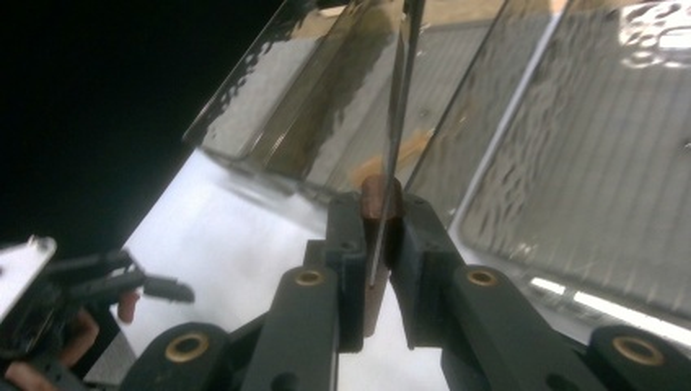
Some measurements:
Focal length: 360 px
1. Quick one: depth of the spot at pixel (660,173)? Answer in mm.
Approximately 219 millimeters.
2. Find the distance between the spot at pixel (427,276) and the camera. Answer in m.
Approximately 0.074 meters.
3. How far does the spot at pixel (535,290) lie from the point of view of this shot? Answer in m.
Approximately 0.197 meters.
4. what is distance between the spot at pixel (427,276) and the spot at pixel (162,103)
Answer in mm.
Approximately 701 millimeters.
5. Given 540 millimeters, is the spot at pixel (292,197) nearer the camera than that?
Yep.
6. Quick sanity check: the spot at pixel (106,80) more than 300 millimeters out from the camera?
Yep.
